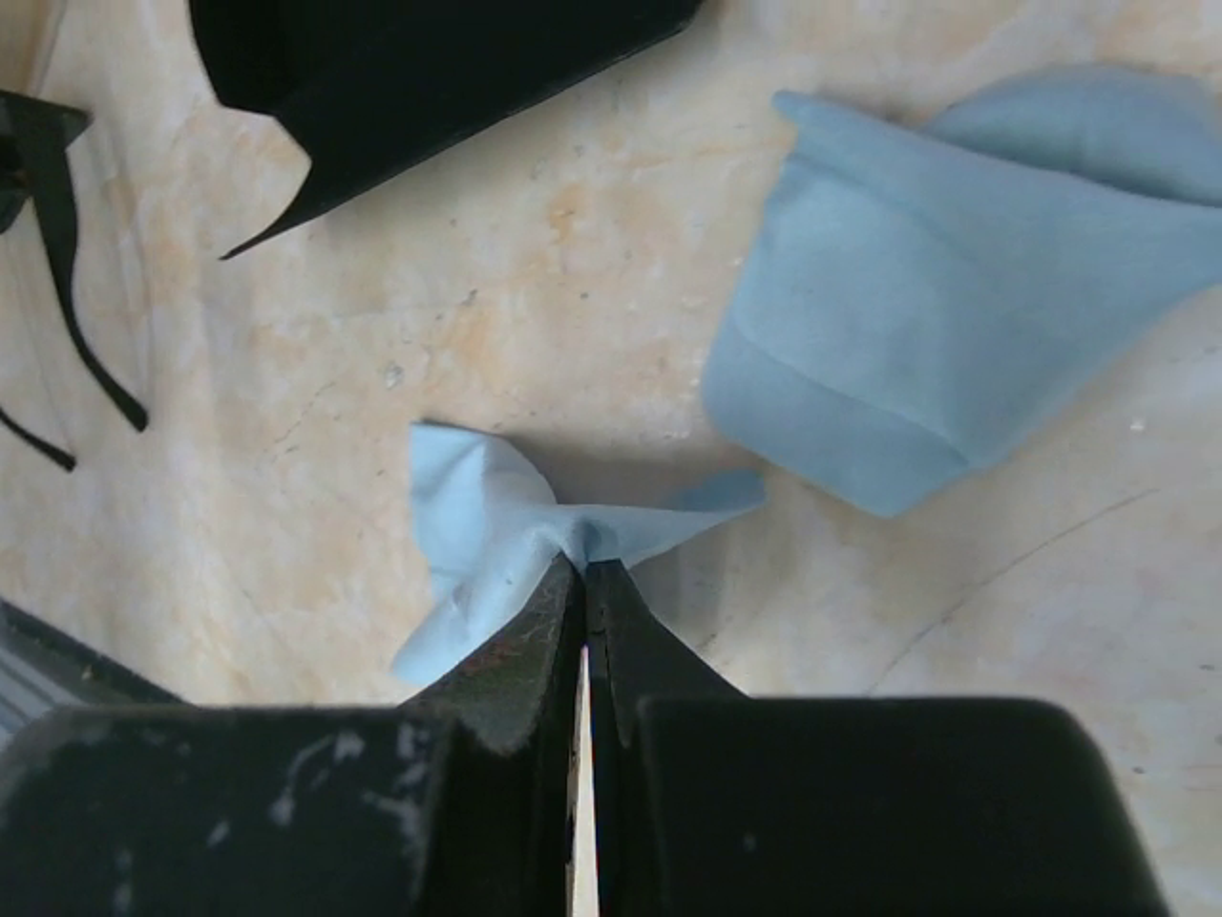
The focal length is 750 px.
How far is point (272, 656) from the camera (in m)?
0.314
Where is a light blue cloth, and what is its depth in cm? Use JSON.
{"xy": [944, 276], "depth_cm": 13.2}
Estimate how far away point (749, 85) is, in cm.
16.0
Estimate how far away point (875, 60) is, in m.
0.144
